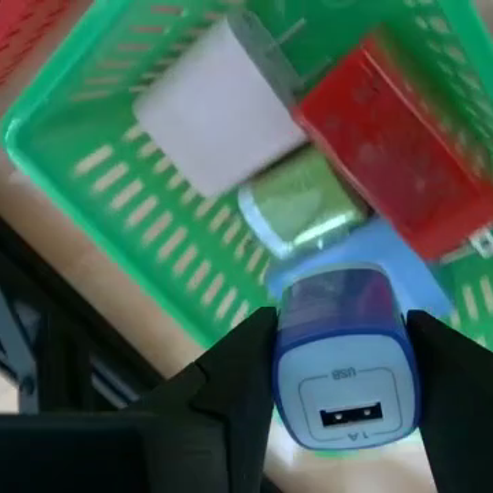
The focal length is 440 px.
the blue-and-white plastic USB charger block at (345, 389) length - 3.8 centimetres
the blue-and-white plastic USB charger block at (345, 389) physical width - 2.6 centimetres
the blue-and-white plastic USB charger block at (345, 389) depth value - 8.3 centimetres
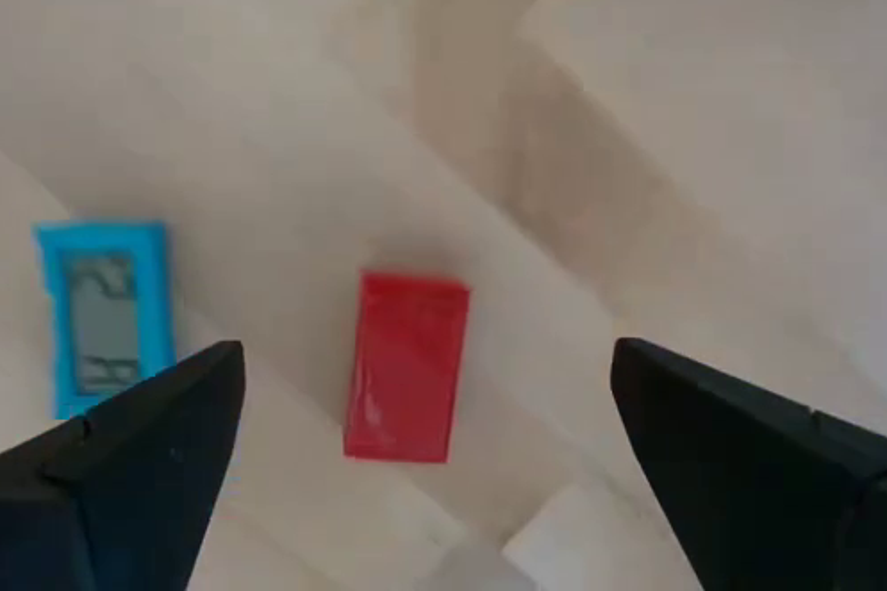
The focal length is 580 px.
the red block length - 6.1 centimetres
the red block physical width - 3.3 centimetres
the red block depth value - 18.5 centimetres
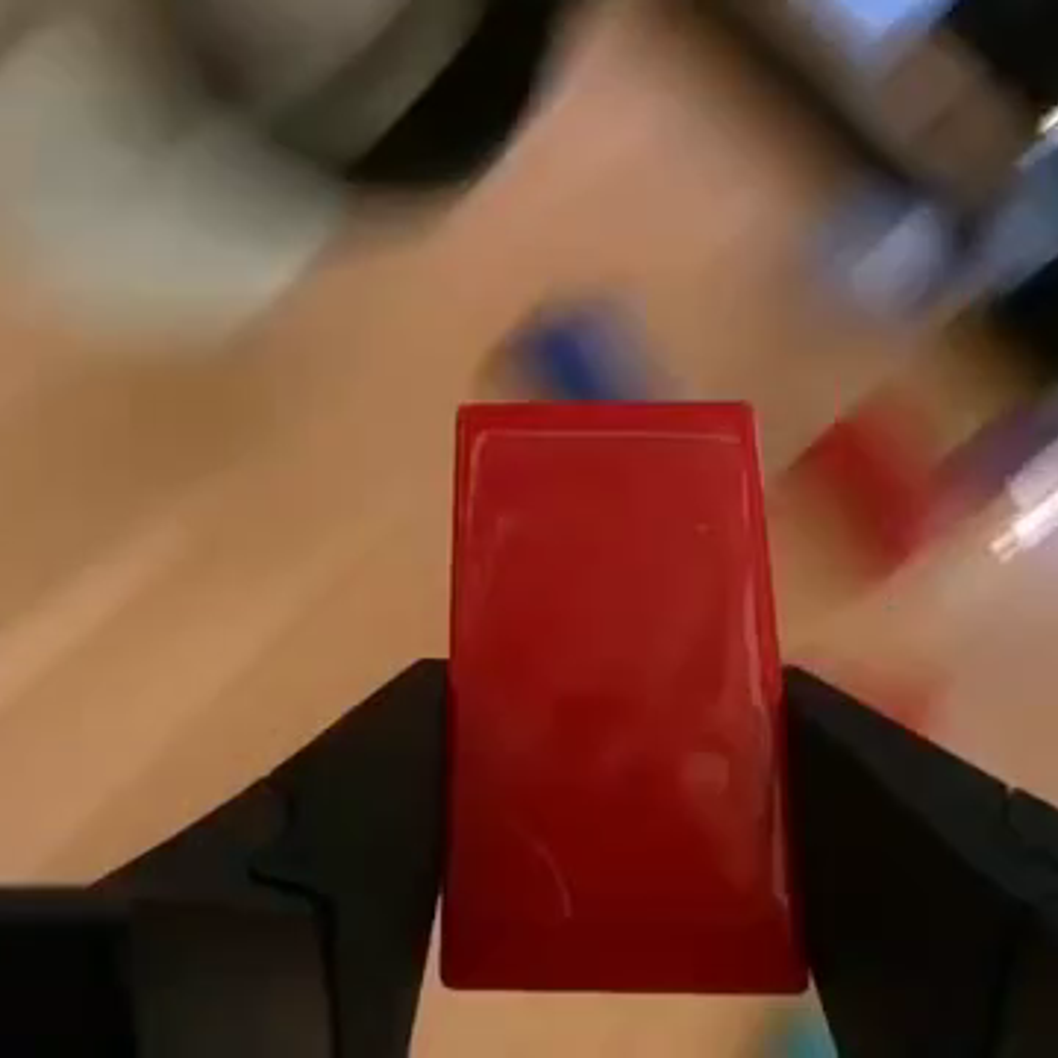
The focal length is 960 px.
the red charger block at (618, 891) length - 6.0 centimetres
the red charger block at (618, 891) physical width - 3.2 centimetres
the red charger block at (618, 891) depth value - 8.8 centimetres
